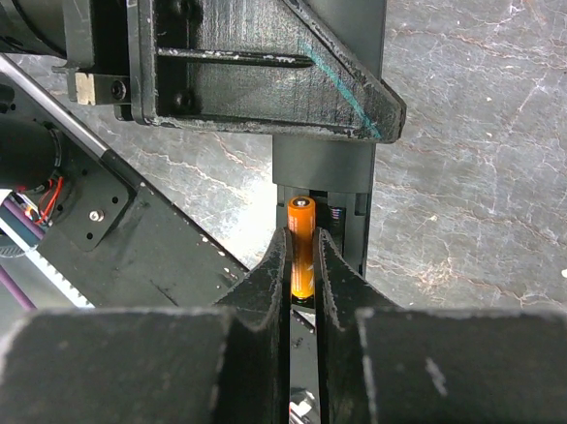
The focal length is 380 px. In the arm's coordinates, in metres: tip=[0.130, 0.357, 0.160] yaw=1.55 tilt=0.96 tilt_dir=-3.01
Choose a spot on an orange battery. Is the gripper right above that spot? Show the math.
Orange battery: at (301, 213)
Spot straight below the gripper: (302, 238)
Gap right in the picture ≈ 0.003 m
Gap up in the picture ≈ 0.009 m
Picture right, in the arm's axes = (cos(yaw), sin(yaw)) = (cos(1.55), sin(1.55)) = (0.021, 1.000)
Picture up, in the arm's axes = (-sin(yaw), cos(yaw)) = (-1.000, 0.021)
Move = gap right · picture right + gap up · picture up = 0.003 · (0.021, 1.000) + 0.009 · (-1.000, 0.021) = (-0.009, 0.003) m
New position = tip + move = (0.130, 0.357) + (-0.009, 0.003) = (0.121, 0.360) m
Length of the move = √((-0.009)² + 0.003²) = 0.009 m
Lined up (within 0.02 m)? 0.009 < 0.02, so yes
